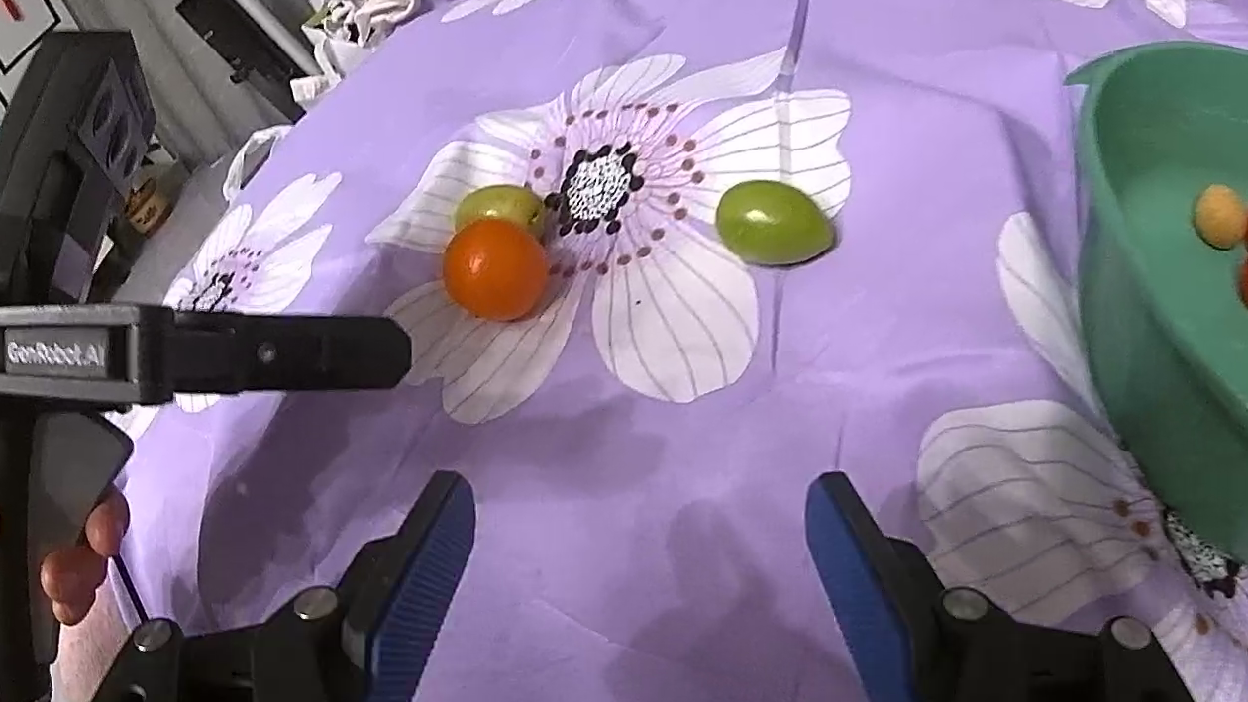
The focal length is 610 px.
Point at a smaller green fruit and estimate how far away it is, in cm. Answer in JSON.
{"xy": [768, 223], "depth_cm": 22.4}
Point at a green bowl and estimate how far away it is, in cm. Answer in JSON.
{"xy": [1164, 321], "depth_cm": 9.8}
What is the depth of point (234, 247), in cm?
40.2
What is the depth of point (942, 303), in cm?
18.3
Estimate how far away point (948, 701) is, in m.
0.057
